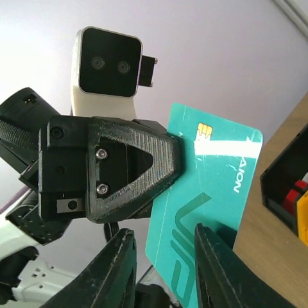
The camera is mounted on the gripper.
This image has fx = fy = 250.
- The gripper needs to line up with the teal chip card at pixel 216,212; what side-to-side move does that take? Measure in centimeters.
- 1.9 centimeters right
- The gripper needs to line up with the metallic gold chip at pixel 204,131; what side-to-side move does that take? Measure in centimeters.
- 1.5 centimeters right
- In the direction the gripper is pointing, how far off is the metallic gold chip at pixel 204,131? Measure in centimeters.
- roughly 2.0 centimeters
